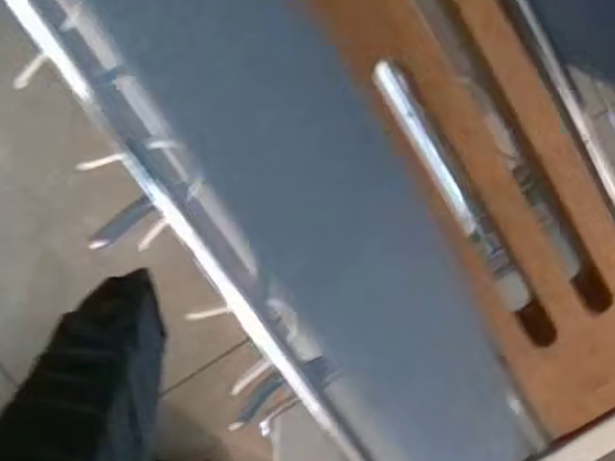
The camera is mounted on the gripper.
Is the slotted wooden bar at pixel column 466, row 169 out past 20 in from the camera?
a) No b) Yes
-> a
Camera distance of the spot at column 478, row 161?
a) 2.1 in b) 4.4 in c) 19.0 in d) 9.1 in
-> d
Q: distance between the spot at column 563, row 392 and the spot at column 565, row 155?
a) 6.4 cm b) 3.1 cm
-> a
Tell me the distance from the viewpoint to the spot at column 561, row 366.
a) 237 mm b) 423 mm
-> a
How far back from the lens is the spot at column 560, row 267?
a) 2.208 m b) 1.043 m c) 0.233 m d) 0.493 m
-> c
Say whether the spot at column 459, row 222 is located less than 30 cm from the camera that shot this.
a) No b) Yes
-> b
